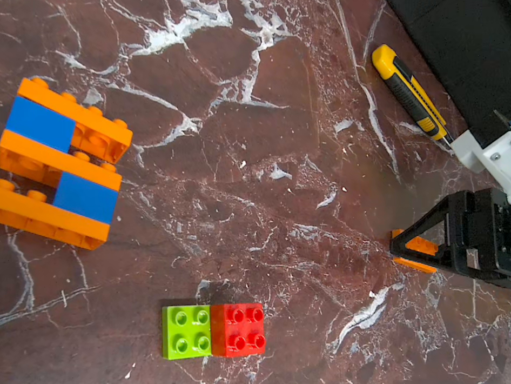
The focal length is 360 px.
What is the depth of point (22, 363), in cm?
19.9
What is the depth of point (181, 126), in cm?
27.8
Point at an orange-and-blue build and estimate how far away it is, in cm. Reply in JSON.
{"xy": [63, 146], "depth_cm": 19.9}
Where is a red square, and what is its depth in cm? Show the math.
Pixel: (236, 322)
Endpoints: (211, 331), (264, 329)
Span in pixels = √((264 − 211)² + (331 − 329)²) = 53 px
Actual span ≈ 3.6 cm
Distance = focal length × actual span / span in pixels = 360 × 3.6 / 53 = 24.5 cm
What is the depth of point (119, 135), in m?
0.217
